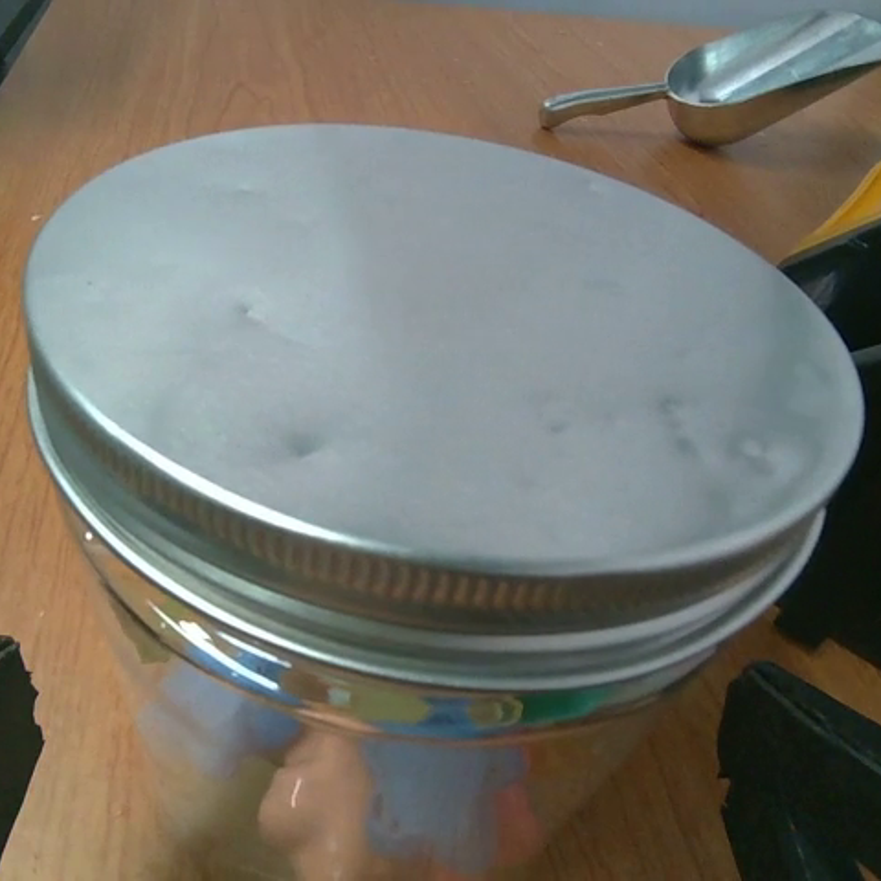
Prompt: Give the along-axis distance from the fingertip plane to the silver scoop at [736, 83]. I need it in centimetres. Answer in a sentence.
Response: Counting only the direction the gripper points, the silver scoop at [736, 83] is ahead of the jaw tips by 35 centimetres.

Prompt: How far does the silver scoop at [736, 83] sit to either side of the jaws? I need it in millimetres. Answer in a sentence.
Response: For the fingers to line up with the silver scoop at [736, 83], the hand should shift 184 millimetres to the right.

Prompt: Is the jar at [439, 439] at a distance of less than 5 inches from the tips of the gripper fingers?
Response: Yes.

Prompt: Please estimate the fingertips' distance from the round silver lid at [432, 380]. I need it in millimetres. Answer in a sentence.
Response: The distance from the fingertips to the round silver lid at [432, 380] is 52 millimetres.

